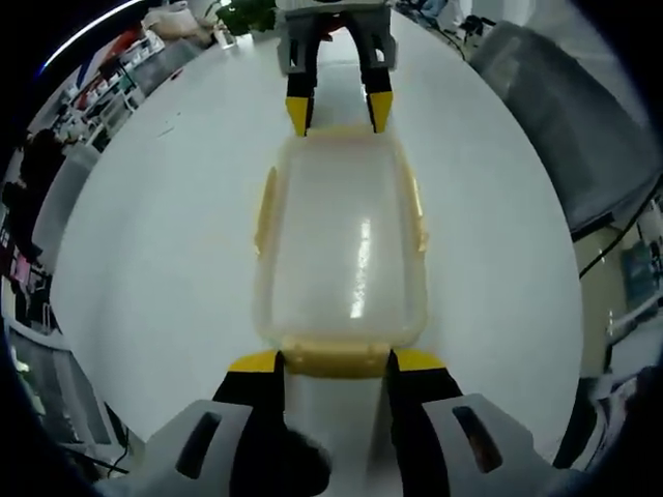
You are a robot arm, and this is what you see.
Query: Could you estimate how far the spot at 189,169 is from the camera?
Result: around 21.5 cm
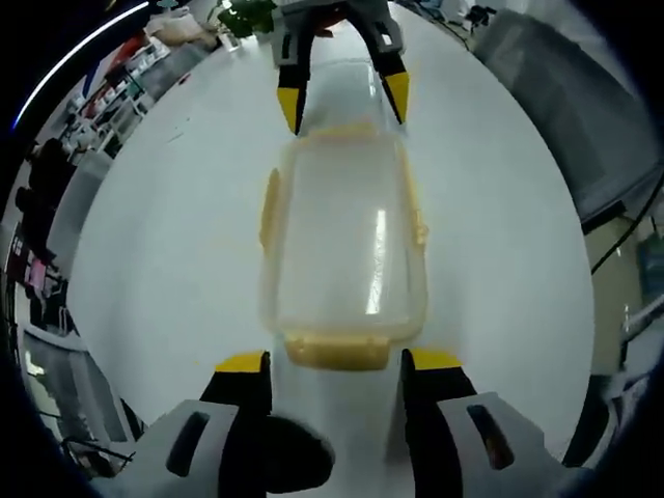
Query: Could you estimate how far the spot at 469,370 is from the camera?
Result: around 11.1 cm
